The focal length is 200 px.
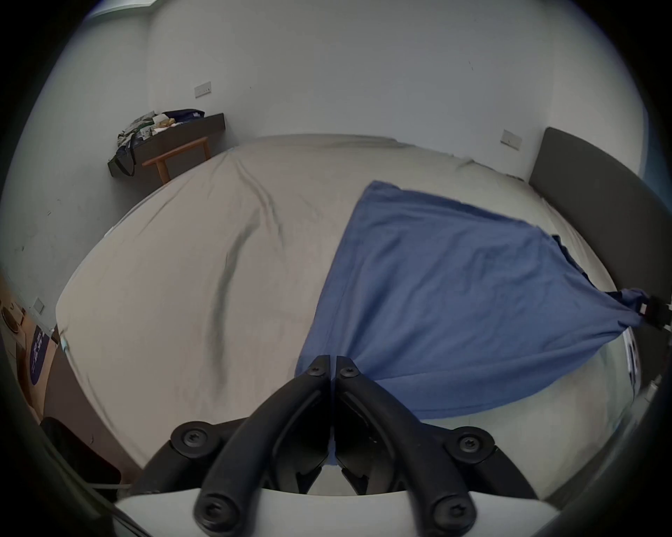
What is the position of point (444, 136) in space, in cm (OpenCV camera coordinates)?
(67.3, -82.8, 93.9)

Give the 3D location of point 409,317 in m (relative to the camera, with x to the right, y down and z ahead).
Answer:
(0.084, 0.055, 0.215)

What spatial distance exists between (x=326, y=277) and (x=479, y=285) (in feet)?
0.76

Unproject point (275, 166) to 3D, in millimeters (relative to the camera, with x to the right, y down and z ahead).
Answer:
(-204, -347, 593)

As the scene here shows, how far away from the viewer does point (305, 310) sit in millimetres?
226

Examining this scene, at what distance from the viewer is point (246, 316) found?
0.709 ft

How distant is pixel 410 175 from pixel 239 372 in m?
0.67

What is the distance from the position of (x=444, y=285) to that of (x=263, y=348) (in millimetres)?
243

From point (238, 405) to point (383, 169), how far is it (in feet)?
2.23

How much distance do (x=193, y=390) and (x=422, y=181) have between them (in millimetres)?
696

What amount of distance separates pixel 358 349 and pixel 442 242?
244 mm

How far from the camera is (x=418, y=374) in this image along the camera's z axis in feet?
0.55

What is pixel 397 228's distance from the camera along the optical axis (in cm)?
33.9

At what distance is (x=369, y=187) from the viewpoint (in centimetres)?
45.7

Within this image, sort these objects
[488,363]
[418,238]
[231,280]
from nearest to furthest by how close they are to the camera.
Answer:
[488,363]
[231,280]
[418,238]

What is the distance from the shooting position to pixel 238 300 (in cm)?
23.0

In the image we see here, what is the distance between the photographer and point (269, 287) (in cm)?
24.7

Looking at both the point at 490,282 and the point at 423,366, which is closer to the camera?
the point at 423,366

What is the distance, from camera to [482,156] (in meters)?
0.94

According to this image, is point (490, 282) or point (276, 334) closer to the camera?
point (276, 334)

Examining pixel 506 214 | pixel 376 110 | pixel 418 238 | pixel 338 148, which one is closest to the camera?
pixel 418 238

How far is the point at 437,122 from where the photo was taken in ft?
2.92

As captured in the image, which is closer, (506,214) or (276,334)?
(276,334)
